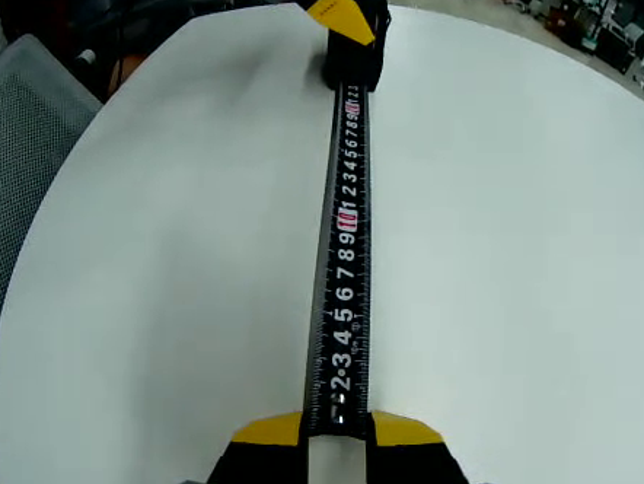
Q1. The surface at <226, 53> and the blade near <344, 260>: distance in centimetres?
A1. 28.7

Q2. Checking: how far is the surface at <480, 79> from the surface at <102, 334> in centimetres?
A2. 37.7

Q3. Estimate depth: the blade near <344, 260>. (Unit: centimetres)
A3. 14.6

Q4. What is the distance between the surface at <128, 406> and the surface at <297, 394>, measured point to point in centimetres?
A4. 9.3

